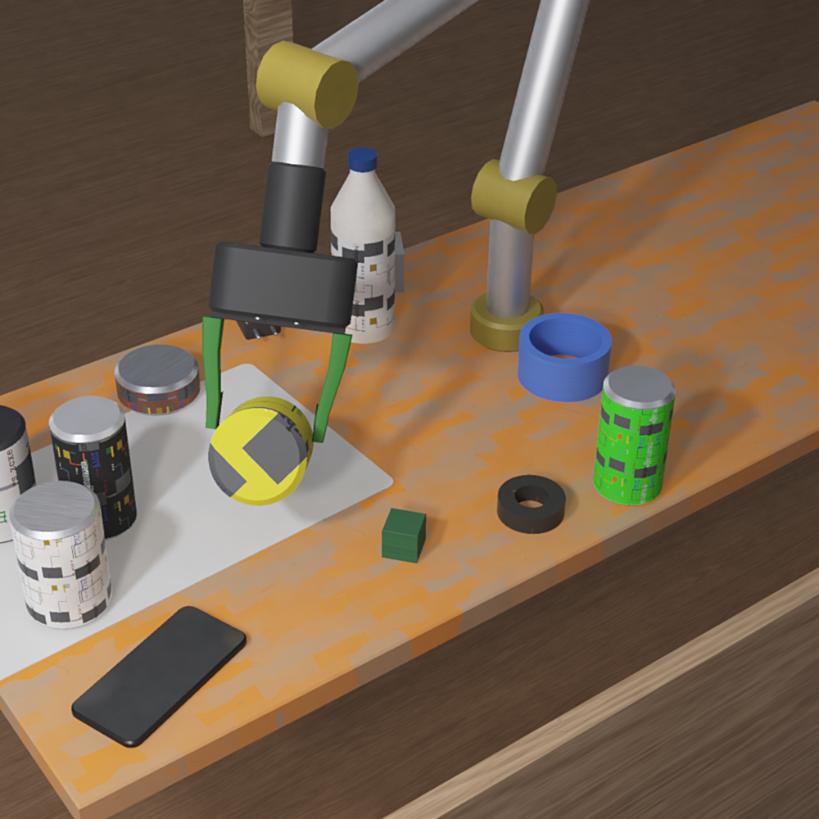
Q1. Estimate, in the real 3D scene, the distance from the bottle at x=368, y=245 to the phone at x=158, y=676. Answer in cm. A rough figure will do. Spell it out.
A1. fifty-four centimetres

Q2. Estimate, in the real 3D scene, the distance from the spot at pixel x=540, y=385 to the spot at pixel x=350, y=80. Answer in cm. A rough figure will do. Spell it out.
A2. forty-one centimetres

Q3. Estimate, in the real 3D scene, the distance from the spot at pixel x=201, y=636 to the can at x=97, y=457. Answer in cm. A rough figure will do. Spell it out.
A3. eighteen centimetres

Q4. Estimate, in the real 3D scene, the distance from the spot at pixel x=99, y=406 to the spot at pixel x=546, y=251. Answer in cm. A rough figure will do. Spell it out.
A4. sixty-six centimetres

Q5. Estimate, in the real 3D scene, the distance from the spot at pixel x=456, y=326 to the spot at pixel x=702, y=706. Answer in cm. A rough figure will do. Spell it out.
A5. sixty-seven centimetres

